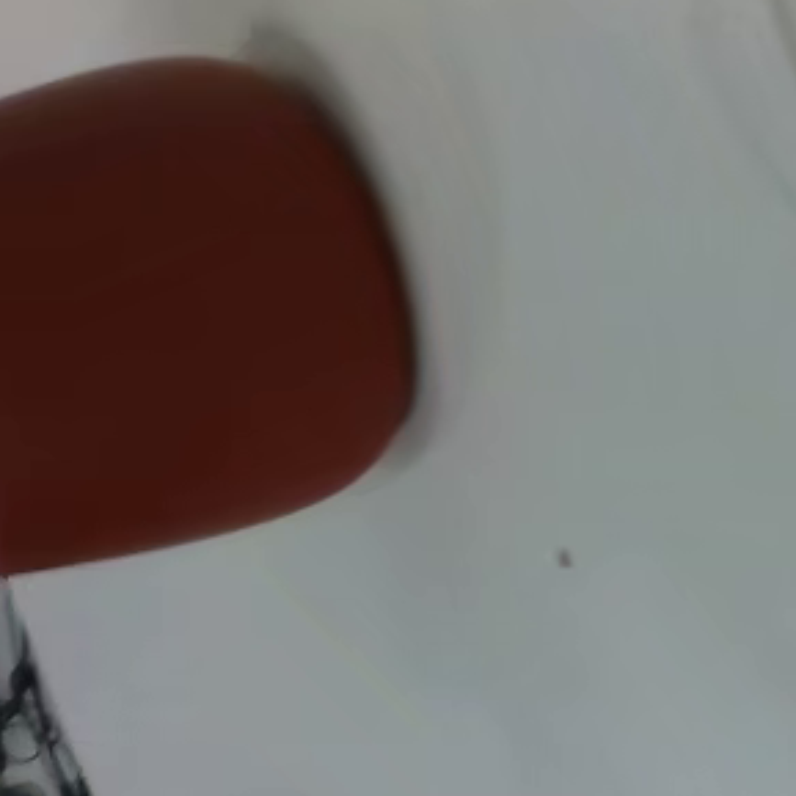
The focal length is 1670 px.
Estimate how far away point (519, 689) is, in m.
0.35
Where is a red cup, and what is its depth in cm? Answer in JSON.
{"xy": [122, 276], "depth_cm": 29.5}
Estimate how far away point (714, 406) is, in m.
0.25
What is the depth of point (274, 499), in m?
0.33
